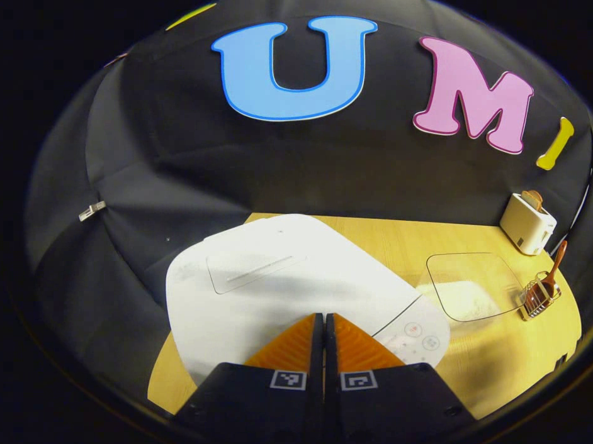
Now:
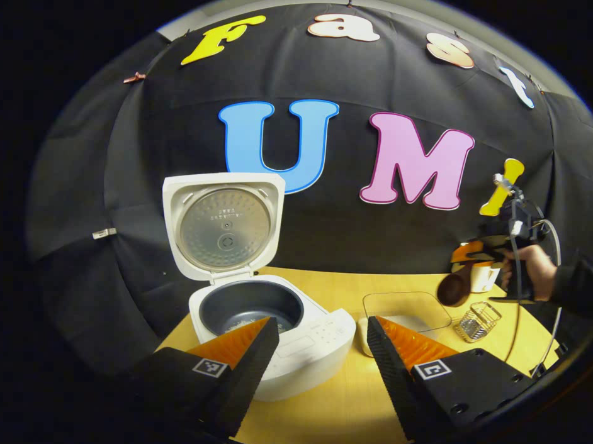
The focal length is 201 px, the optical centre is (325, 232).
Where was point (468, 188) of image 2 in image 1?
[529, 135]
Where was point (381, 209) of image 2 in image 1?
[436, 142]
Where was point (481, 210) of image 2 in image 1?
[538, 162]
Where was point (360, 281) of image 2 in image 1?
[405, 232]
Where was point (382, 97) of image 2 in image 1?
[428, 24]
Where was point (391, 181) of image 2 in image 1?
[452, 109]
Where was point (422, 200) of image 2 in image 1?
[486, 138]
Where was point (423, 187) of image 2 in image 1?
[487, 123]
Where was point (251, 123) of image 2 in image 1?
[256, 45]
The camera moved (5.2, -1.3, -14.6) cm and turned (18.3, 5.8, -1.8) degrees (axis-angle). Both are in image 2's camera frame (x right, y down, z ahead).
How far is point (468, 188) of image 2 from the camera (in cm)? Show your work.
Match in image 1: (529, 135)
Lens distortion: too large to triangulate
Depth by eye ≈ 54.0 cm
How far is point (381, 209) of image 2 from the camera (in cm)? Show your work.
Match in image 1: (436, 142)
Lens distortion: too large to triangulate
Depth by eye ≈ 59.9 cm
